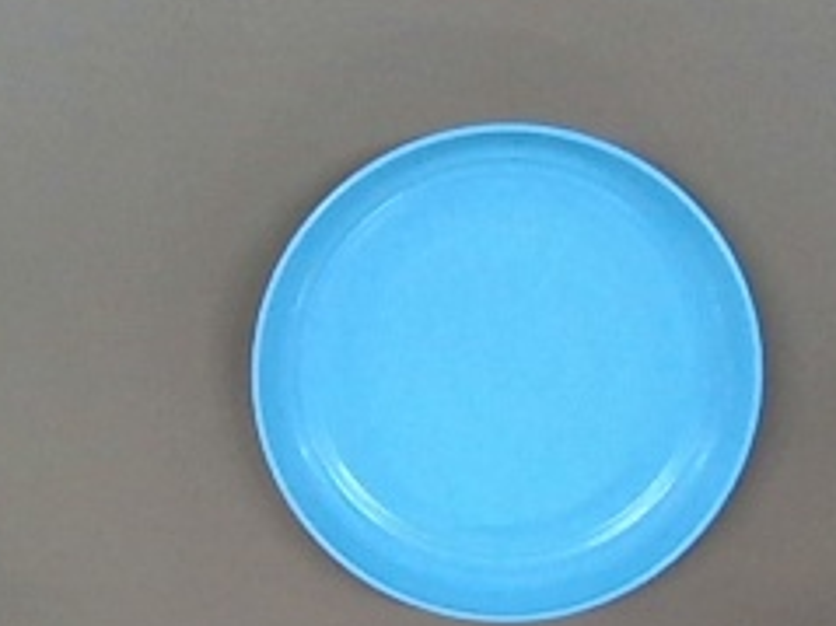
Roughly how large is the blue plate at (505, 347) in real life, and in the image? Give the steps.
Physical size ≈ 20.0 cm
Edge pixels: (253, 374), (760, 374)
Apparent size = 760 - 253 = 507 px
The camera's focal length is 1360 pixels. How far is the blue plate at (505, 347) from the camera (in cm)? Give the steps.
Depth = focal length * physical size / apparent size = 1360 * 20.0 / 507 = 53.6 cm
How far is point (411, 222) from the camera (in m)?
0.524
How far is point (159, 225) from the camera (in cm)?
53.6
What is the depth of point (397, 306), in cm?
53.5
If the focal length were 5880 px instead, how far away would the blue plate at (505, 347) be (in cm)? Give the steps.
Depth = focal length * physical size / apparent size = 5880 * 20.0 / 507 = 232.0 cm
